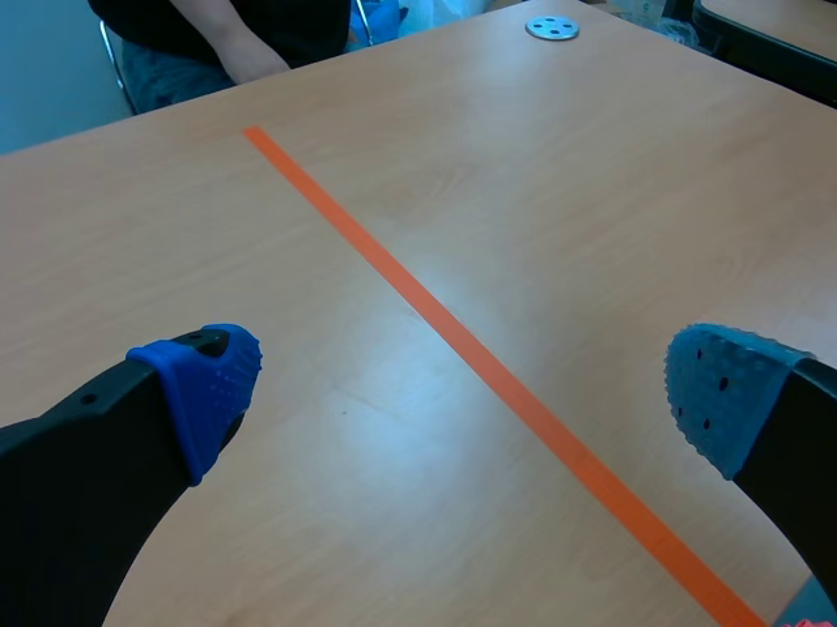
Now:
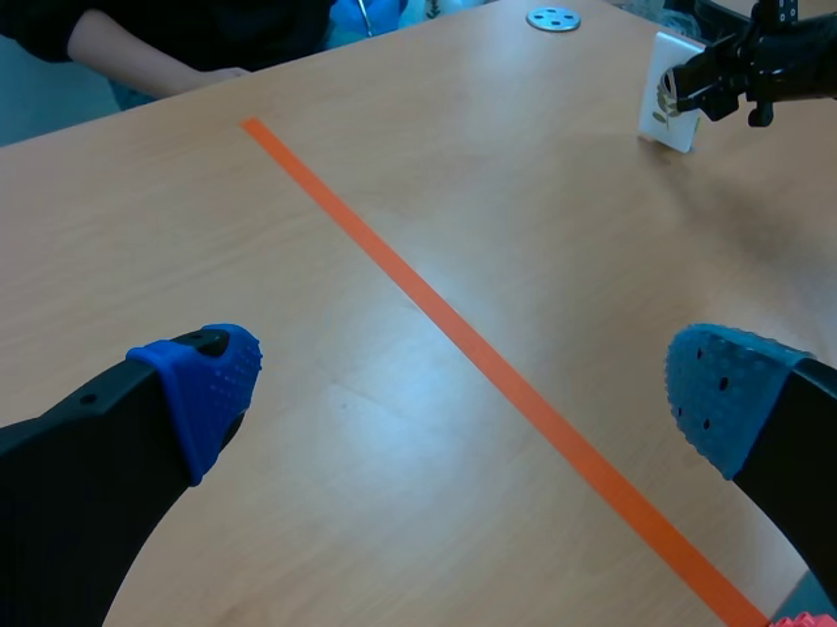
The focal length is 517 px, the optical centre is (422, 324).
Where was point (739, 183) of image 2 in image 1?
[738, 189]
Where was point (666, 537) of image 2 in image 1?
[666, 543]
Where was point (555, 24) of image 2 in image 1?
[554, 32]
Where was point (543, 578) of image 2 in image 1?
[543, 584]
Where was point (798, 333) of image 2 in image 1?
[797, 339]
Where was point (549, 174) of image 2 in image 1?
[549, 181]
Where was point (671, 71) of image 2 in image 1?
moved
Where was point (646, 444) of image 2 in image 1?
[646, 450]
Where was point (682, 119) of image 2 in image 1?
moved
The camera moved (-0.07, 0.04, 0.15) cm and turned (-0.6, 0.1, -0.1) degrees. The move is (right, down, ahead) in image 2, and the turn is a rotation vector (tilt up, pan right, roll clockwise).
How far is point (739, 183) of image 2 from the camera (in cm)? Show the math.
In image 1: (738, 189)
Lens distortion: small
With the camera's turn undone = (738, 189) rotated by (0.6, -0.1, 0.1) degrees = (738, 184)
Shift in x = 738 − 739 = -1 px, too small to triangulate
Depth ≈ 48.6 cm
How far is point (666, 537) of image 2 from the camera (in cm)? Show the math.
In image 1: (666, 543)
Lens distortion: small
With the camera's turn undone = (666, 543) rotated by (0.6, -0.1, 0.1) degrees = (663, 537)
Shift in x = 663 − 666 = -3 px, too small to triangulate
Depth ≈ 28.8 cm
